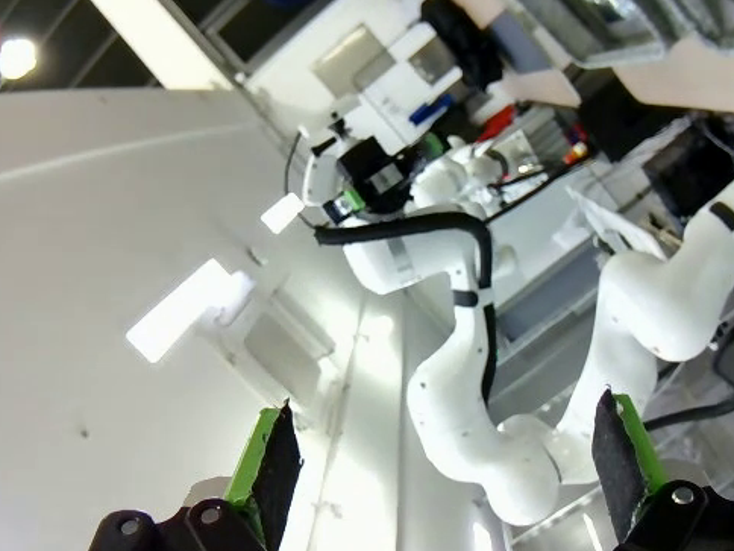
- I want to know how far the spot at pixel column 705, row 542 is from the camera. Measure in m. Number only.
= 0.08
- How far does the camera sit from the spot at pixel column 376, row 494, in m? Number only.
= 2.79
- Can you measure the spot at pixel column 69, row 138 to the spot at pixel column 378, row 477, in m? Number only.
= 2.46
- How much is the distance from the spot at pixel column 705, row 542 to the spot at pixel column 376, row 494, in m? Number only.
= 2.93
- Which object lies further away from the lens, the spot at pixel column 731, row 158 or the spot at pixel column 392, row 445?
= spot at pixel column 392, row 445
